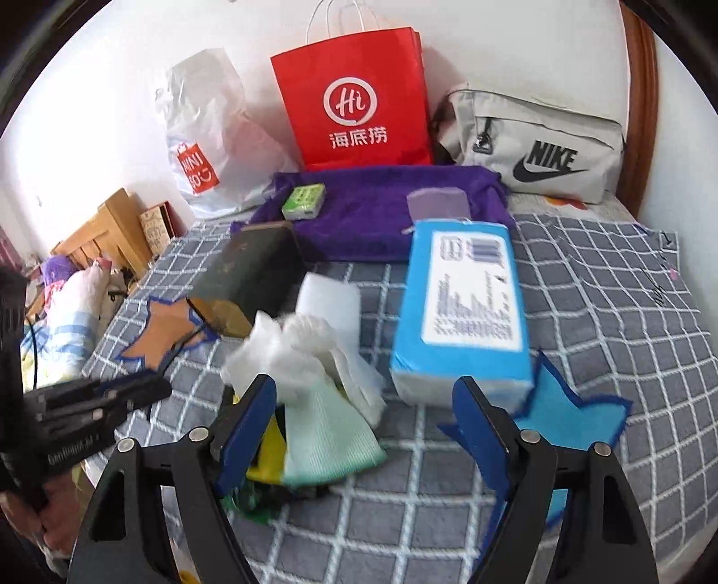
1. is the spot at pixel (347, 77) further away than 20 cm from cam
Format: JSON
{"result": true}
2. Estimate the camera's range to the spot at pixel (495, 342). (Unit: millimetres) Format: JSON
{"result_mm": 155}
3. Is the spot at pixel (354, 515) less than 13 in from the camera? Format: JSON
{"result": true}
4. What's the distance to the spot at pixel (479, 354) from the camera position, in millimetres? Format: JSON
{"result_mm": 152}
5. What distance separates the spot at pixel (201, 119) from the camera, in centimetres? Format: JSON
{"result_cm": 31.0}
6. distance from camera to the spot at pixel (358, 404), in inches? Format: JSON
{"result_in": 6.3}
